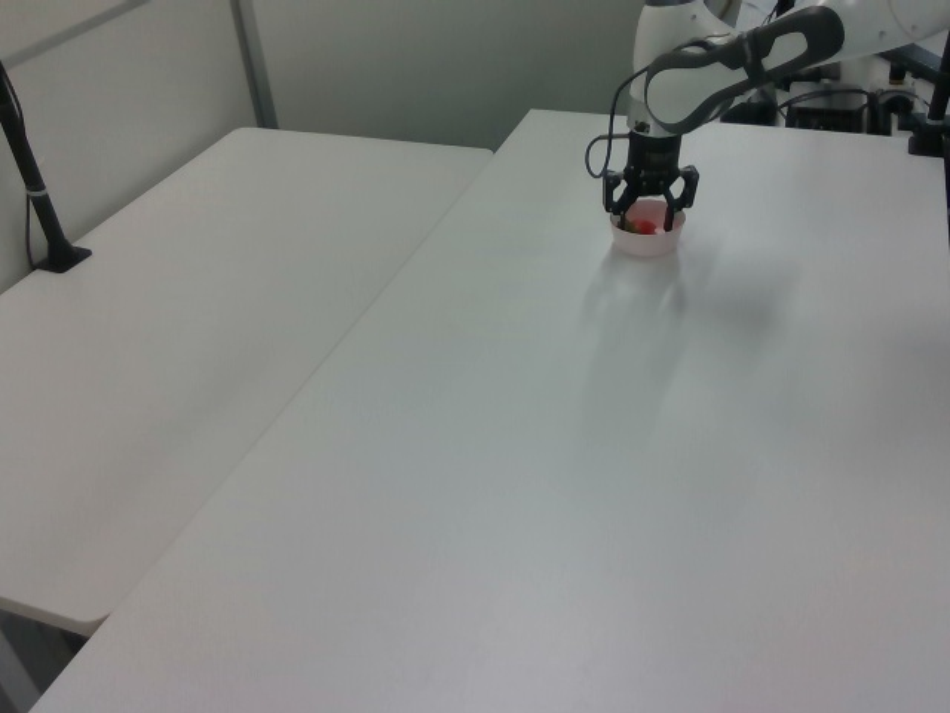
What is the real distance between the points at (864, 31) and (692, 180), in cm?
39.0
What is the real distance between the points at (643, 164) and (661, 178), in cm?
4.7
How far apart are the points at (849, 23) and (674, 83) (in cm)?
20.6
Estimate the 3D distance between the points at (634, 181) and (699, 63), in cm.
27.9
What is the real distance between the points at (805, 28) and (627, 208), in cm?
42.0
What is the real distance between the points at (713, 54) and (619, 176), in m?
0.30
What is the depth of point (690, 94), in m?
1.10
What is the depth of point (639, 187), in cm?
134.4
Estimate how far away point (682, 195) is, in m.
1.39
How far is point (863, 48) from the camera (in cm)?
99.9
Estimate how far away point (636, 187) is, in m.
1.35
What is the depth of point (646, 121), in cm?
126.1
